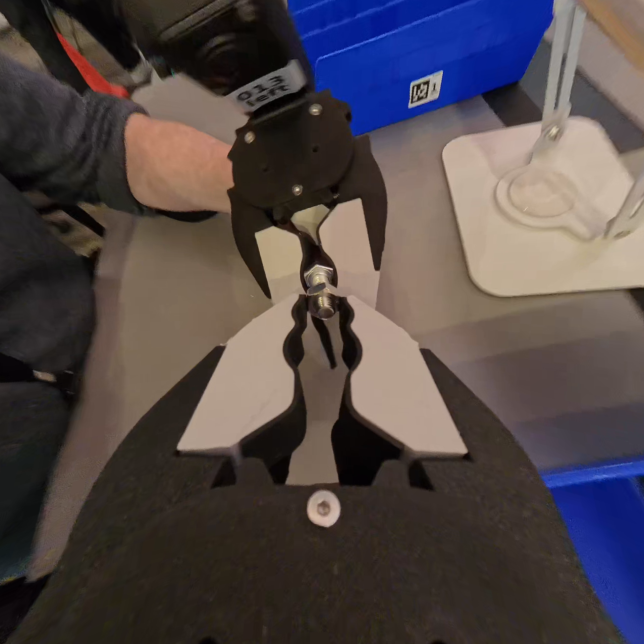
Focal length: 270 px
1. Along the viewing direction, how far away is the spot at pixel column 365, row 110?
13.9 inches.
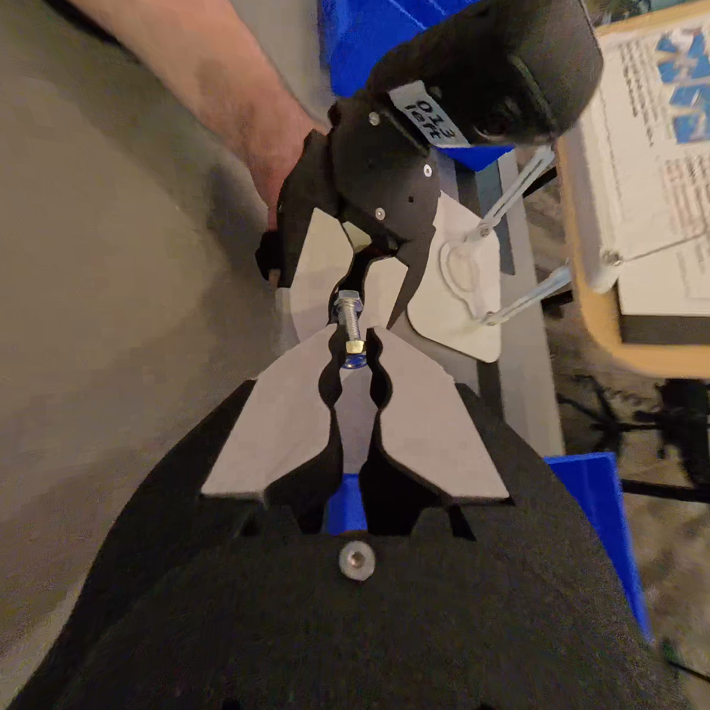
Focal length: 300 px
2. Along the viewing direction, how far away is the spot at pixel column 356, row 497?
8.4 inches.
